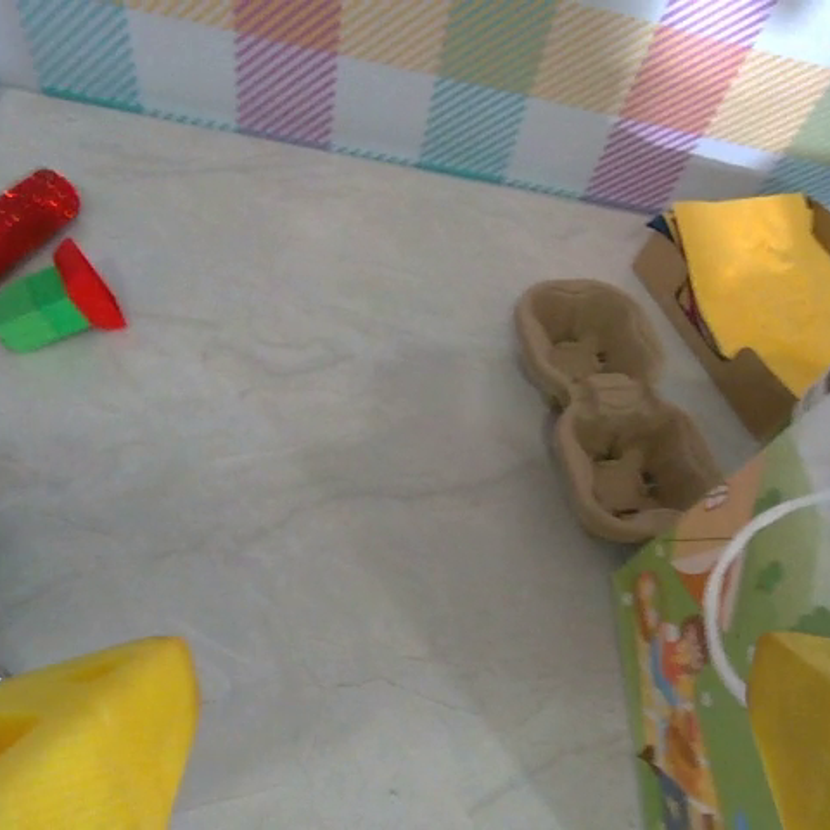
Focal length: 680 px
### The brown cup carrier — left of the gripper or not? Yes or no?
No.

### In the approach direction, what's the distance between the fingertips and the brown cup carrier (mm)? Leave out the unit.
365

